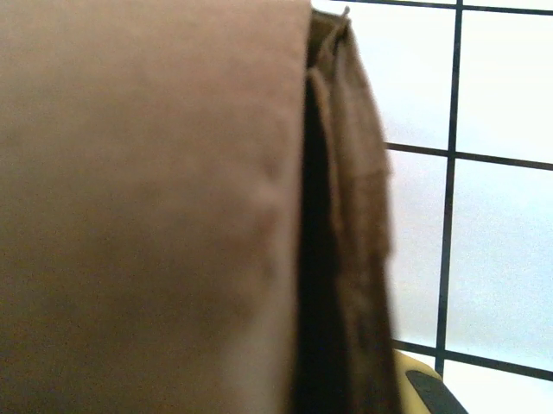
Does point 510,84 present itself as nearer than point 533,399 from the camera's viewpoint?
No

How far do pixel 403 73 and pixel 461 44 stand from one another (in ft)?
0.132

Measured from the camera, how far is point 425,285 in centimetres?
16.2

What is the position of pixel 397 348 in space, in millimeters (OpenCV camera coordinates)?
(56, 63, 155)

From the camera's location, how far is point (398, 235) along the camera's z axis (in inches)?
6.69

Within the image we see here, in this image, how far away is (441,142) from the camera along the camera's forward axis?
0.597ft

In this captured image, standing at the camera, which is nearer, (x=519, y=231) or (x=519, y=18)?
(x=519, y=231)

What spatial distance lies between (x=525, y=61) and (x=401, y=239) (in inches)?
5.06

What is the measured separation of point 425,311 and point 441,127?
3.88 inches

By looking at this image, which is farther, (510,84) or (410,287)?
(510,84)

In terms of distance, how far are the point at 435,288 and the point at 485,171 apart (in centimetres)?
6.8

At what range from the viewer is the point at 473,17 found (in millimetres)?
203

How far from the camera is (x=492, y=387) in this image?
0.483 feet

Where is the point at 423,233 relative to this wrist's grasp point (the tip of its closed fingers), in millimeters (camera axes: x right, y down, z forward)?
(71, -23, 76)

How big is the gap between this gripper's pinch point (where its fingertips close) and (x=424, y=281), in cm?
9.8

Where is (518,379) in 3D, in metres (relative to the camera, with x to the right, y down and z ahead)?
(0.106, 0.074, 0.147)

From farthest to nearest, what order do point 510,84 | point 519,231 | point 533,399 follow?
1. point 510,84
2. point 519,231
3. point 533,399

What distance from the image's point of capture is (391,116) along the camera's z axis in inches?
7.44

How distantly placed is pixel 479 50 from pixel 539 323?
0.494 ft

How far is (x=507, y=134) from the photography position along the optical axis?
18.0 centimetres

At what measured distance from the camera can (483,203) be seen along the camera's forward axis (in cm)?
17.1

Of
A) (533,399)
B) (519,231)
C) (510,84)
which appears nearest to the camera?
(533,399)

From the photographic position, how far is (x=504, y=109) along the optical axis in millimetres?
184

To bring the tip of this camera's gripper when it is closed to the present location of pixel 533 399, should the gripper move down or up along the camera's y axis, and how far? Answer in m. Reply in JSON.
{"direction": "down", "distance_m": 0.046}

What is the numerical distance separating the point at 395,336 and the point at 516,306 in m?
0.057

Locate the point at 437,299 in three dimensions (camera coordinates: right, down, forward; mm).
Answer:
(76, 42, 160)
